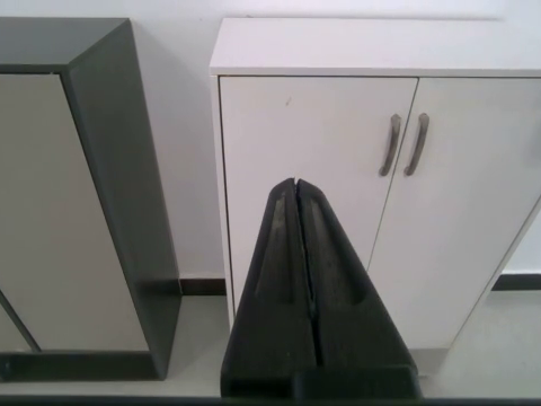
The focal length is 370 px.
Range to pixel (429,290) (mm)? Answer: 781
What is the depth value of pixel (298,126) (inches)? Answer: 20.8
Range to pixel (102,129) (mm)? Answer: 581
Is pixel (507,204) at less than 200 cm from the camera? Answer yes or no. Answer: yes
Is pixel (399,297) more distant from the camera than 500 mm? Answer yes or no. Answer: yes
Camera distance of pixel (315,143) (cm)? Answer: 54.5
